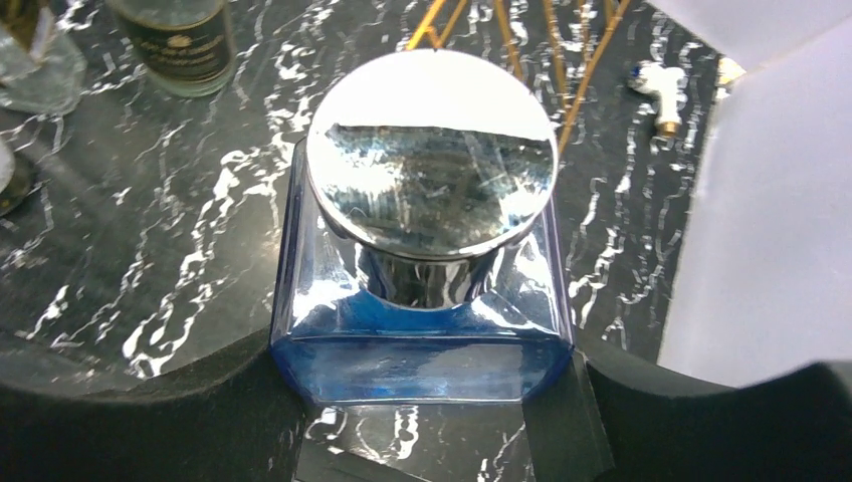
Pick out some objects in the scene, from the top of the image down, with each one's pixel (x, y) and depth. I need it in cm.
- clear glass bottle: [187, 47]; 33.8 cm
- clear glass bottle: [42, 70]; 32.6 cm
- white plastic valve: [656, 80]; 57.3 cm

